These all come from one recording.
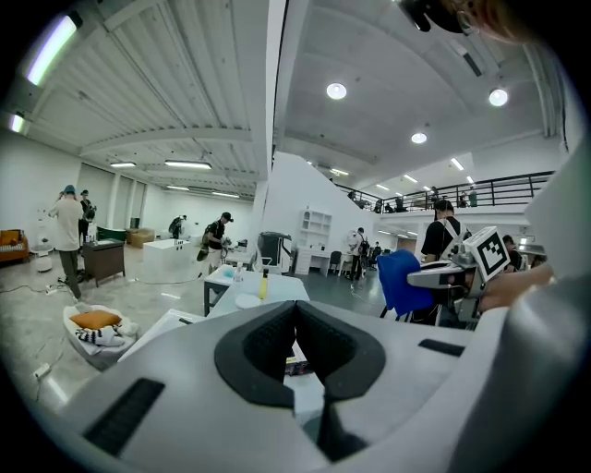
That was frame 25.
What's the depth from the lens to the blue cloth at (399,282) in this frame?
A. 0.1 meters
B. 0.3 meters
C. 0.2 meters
C.
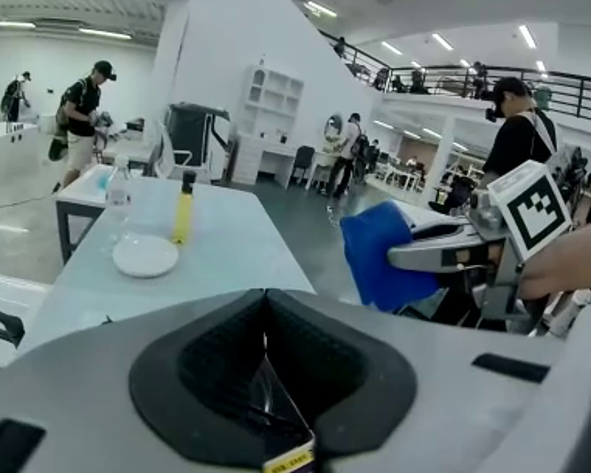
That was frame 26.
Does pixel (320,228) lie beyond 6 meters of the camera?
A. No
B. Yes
A.
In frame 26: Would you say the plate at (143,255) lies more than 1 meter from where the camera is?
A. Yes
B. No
B.
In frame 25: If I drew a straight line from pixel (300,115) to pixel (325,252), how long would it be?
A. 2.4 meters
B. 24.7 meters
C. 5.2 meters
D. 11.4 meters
C.
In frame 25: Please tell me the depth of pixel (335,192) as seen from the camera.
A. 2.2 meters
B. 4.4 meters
B.
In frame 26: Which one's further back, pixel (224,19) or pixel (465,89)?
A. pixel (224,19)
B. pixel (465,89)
B.
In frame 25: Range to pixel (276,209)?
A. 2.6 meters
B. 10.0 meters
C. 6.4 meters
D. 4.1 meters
D.
